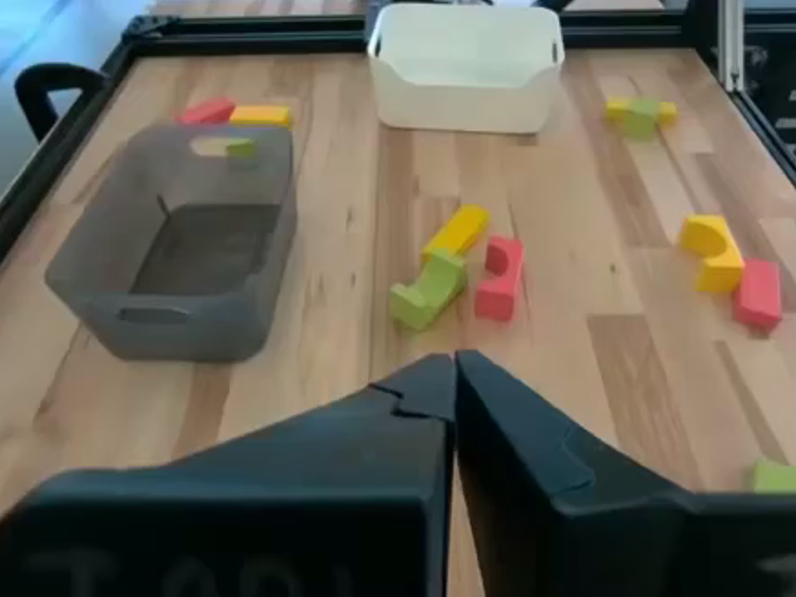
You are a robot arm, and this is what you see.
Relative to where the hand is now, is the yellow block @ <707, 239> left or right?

right

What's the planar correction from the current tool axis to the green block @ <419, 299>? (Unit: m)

0.006 to the right, then 0.110 down

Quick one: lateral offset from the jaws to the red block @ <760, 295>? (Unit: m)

0.263 to the right

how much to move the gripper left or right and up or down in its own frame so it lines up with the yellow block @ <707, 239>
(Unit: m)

0.244 to the right, then 0.082 down

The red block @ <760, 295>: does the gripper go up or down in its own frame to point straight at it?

down

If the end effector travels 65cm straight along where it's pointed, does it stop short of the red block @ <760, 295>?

Nope.

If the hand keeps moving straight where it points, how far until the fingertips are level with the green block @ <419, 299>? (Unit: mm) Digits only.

306

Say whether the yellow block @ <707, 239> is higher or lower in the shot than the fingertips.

Higher.

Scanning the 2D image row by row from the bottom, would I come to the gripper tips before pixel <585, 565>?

Nope.

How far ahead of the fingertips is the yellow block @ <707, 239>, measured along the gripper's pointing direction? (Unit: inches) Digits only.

14.4

